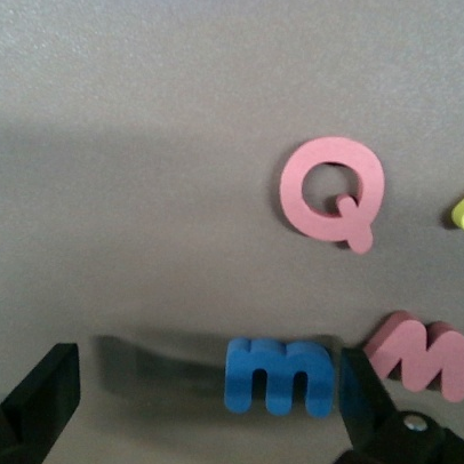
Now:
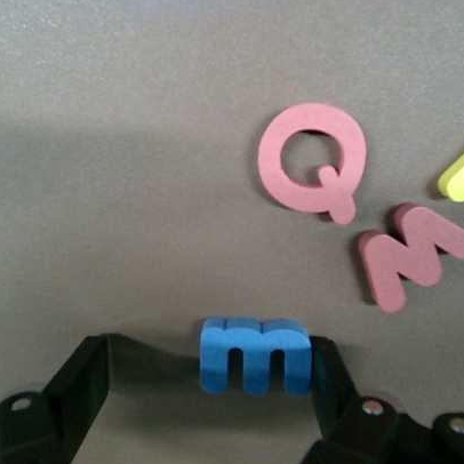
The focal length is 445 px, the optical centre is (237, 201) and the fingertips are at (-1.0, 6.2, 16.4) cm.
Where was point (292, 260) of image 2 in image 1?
[309, 284]
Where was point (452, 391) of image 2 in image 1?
[461, 414]
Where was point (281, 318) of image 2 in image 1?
[300, 339]
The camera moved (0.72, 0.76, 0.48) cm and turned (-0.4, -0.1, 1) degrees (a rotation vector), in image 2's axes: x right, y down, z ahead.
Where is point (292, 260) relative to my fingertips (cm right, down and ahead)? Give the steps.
Match in image 1: (309, 284)
Lens distortion: small
With the camera's turn undone = (309, 284) rotated by (0.4, 0.1, -1) degrees = (311, 280)
Parallax in y = 280 - 260 = 20 px
Pixels from centre = 280 - 201 = 79 px
Depth = (focal length × move down - pixels from centre × move ahead) / parallax = (445 × 0.76 - 79 × 0.48) / 20 = (338.2 - 37.92) / 20 = 300.28 / 20 = 15.0 cm
Right of the camera = (x - centre x) × depth / focal length = (292 - 237) × 15.0 / 445 = 1.9 cm
Down from the camera = (y - centre y) × depth / focal length = (260 - 201) × 15.0 / 445 = 2.0 cm
Offset = (right, down, depth) - fingertips = (1.9, 2.0, 15.0) - (-1.0, 6.2, 16.4) = (2.9, -4.2, -1.4) cm
Would the fingertips close on that exact spot? no
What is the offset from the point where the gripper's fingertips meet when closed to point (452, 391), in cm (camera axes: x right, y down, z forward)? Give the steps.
Match in image 1: (461, 414)
Lens distortion: small
With the camera's turn undone = (461, 414) rotated by (0.4, 0.1, -1) degrees = (465, 406)
Parallax in y = 406 - 391 = 15 px
Pixels from centre = 406 - 201 = 205 px
Depth = (focal length × move down - pixels from centre × move ahead) / parallax = (445 × 0.76 - 205 × 0.48) / 15 = (338.2 - 98.4) / 15 = 239.8 / 15 = 16.0 cm
Right of the camera = (x - centre x) × depth / focal length = (452 - 237) × 16.0 / 445 = 7.7 cm
Down from the camera = (y - centre y) × depth / focal length = (391 - 201) × 16.0 / 445 = 6.8 cm
Offset = (right, down, depth) - fingertips = (7.7, 6.8, 16.0) - (-1.0, 6.2, 16.4) = (8.7, 0.6, -0.4) cm
Would the fingertips close on that exact spot? no
